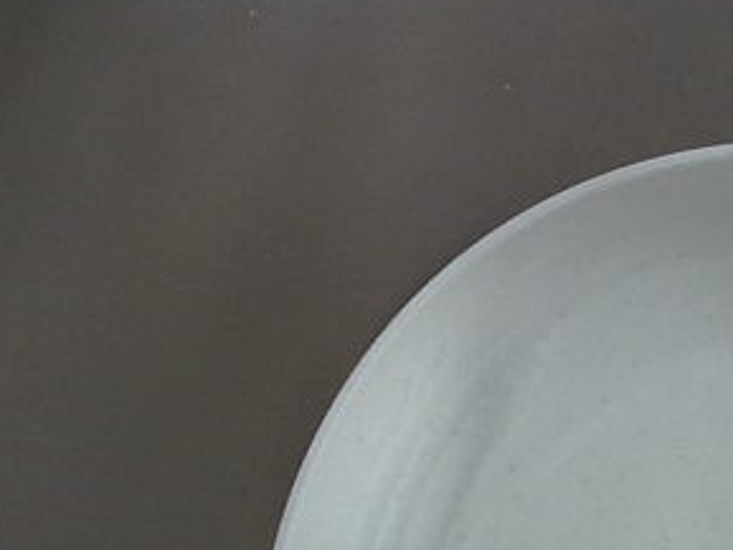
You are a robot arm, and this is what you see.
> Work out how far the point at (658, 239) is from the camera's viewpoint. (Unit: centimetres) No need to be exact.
Around 24 cm.
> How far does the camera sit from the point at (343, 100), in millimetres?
304 mm, roughly.
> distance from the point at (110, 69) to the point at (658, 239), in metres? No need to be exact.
Roughly 0.17 m in a straight line.
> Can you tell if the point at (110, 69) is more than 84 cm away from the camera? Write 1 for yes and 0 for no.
0
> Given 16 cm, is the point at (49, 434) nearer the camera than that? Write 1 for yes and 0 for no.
0
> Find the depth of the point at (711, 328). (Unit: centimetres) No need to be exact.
It's about 24 cm away.
